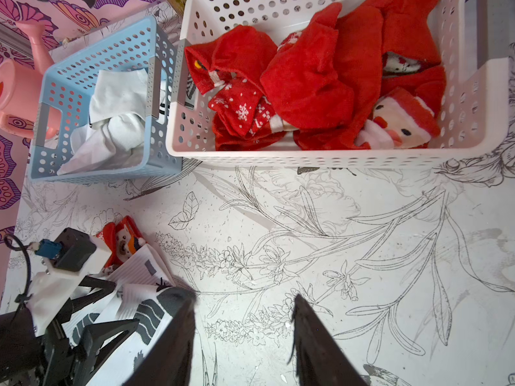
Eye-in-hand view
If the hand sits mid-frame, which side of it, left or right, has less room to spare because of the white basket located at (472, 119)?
Right.
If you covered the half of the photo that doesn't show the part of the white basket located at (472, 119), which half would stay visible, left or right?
Right.
